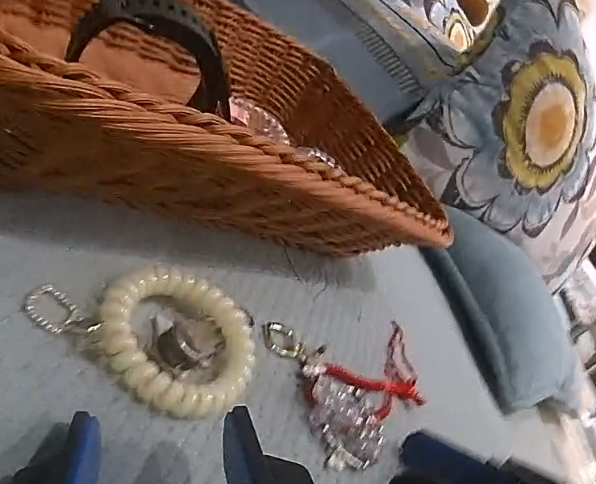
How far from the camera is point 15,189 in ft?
0.486

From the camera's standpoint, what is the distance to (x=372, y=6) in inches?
28.64

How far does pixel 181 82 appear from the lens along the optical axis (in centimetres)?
29.2

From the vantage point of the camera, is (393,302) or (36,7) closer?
(36,7)

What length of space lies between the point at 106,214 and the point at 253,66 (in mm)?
207

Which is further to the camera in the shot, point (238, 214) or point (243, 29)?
point (243, 29)

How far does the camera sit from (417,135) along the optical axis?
1.813 feet

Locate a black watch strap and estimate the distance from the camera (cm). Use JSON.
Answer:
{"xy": [167, 28], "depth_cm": 15.2}

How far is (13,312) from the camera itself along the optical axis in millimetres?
119

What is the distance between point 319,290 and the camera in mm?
257

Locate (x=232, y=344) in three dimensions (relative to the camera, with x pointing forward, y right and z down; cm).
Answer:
(16.4, -2.2, 3.4)

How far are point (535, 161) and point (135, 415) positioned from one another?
0.573 m

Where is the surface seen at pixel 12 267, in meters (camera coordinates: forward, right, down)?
(0.129, -0.084, 0.006)

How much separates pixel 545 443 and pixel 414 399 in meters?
0.400

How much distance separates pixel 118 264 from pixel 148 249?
0.019m

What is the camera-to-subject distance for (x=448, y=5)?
132.2 centimetres

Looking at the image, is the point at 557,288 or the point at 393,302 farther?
the point at 557,288

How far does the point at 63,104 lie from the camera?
0.343ft
